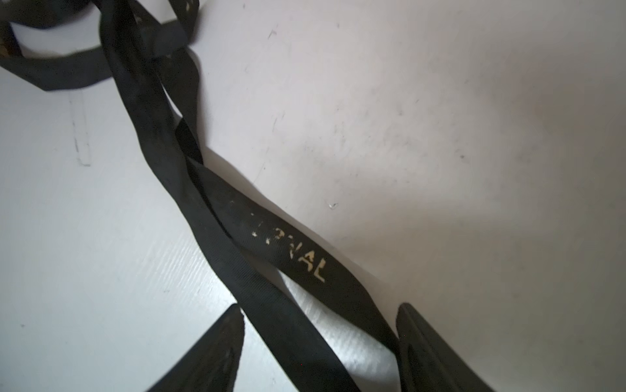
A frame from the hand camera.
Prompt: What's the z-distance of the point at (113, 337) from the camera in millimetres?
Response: 144 mm.

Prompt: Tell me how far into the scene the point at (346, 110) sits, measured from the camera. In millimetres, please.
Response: 125 mm.

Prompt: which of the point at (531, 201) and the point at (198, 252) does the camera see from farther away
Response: The point at (198, 252).

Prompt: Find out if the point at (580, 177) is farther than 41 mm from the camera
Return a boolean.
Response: True

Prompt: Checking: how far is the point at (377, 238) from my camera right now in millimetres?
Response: 117 mm.

